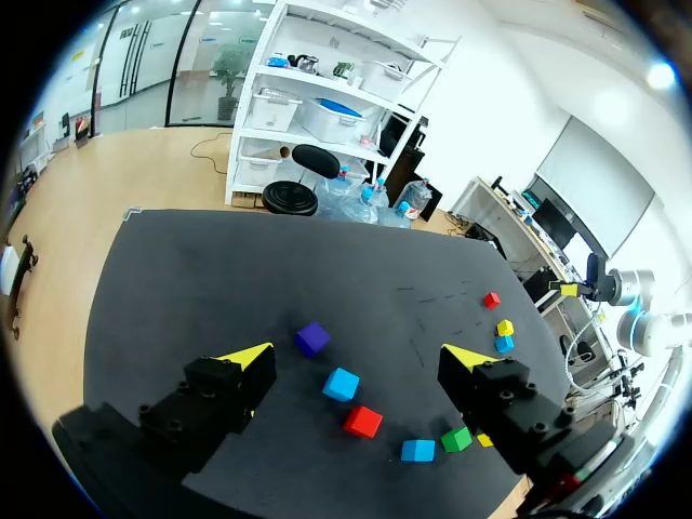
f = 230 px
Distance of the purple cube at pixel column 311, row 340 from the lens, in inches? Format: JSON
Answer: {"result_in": 10}
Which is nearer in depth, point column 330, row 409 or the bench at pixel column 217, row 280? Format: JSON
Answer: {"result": "point column 330, row 409"}
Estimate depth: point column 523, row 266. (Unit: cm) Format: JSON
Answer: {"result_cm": 250}
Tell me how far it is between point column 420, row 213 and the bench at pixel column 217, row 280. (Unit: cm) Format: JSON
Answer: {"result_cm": 232}
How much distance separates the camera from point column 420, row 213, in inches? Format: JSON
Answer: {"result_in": 92}
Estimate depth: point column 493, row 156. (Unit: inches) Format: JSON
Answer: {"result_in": 88}
